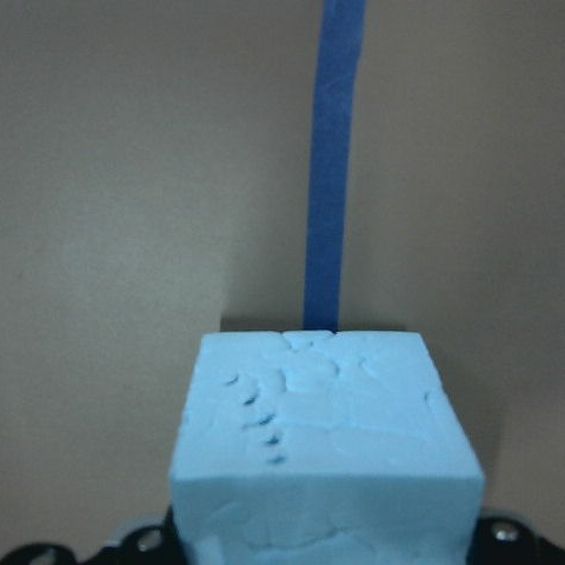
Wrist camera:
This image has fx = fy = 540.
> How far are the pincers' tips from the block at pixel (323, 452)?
roughly 0.065 metres
